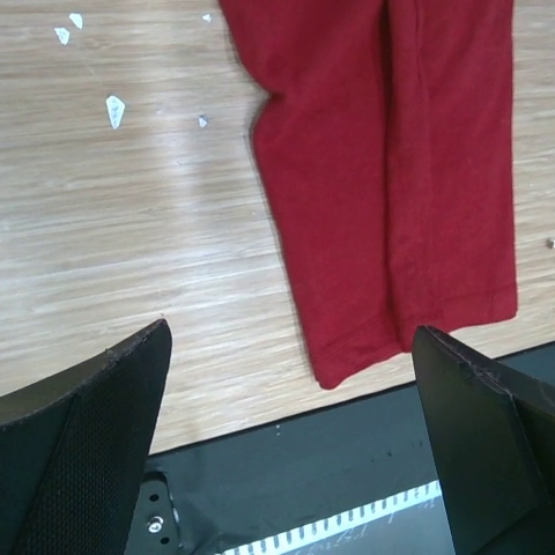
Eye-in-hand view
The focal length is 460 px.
Would a rightward motion of the gripper carry it away from the red t-shirt at (397, 174)?

no

gripper stays still: does the black base strip at (316, 464) need to go right to line up with it?

no

In screen terms, is the red t-shirt at (397, 174) up or down from the black base strip at (316, 464)?

up

